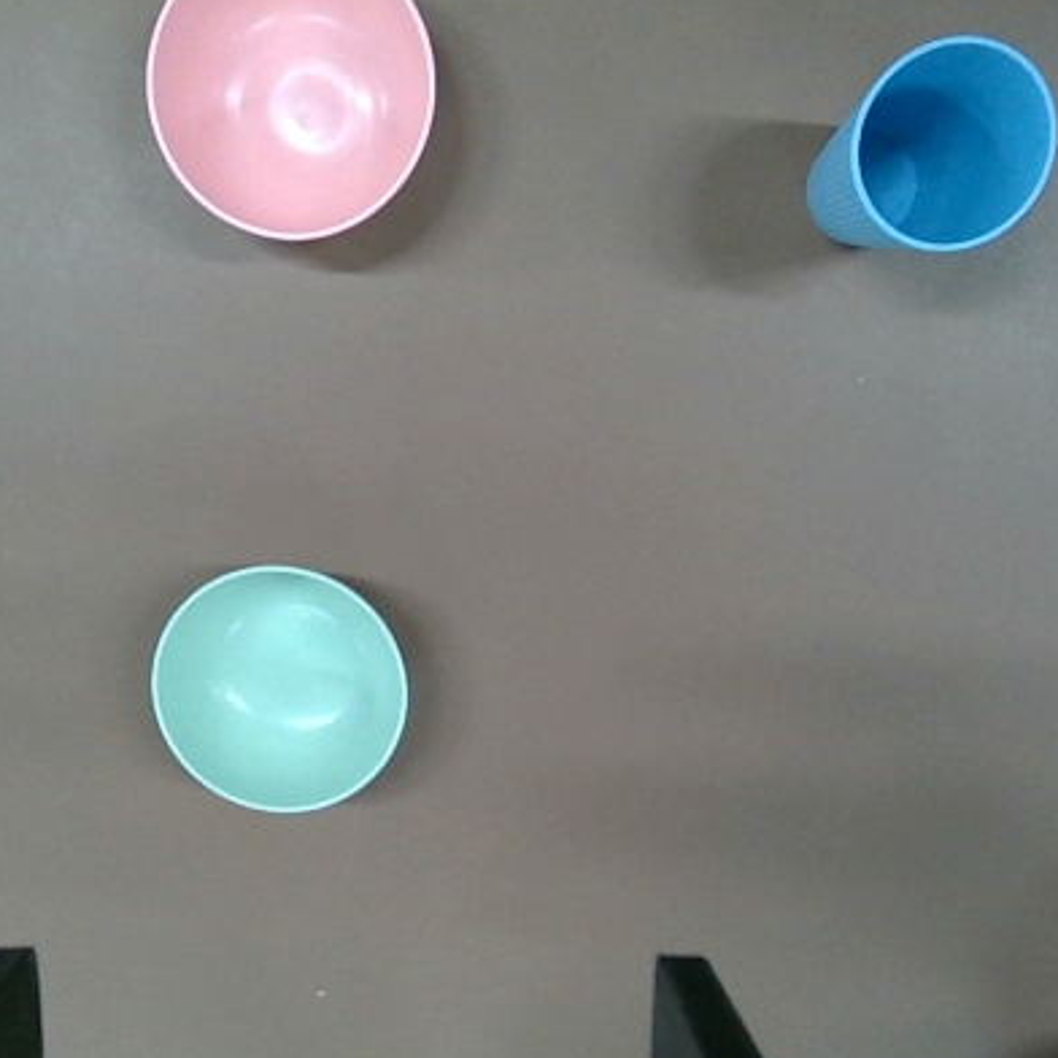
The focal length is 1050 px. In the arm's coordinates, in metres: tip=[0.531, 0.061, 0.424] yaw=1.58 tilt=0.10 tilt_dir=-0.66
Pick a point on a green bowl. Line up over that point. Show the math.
Green bowl: pixel (276, 662)
Where the gripper would land: (443, 559)
Offset right in the image ≈ -0.095 m
Offset up in the image ≈ -0.058 m
Image right, in the arm's axes = (cos(yaw), sin(yaw)) = (cos(1.58), sin(1.58)) = (-0.009, 1.000)
Image up, in the arm's axes = (-sin(yaw), cos(yaw)) = (-1.000, -0.009)
Move = offset right * image right + offset up * image up = -0.095 * (-0.009, 1.000) + (-0.058) * (-1.000, -0.009) = (0.059, -0.094) m
Goal = tip + move = (0.531, 0.061) + (0.059, -0.094) = (0.590, -0.033) m
Length of the move = sqrt(0.059^2 + (-0.094)^2) = 0.111 m
Lined up before the move (within 0.02 m)? 0.111 >= 0.02, so no
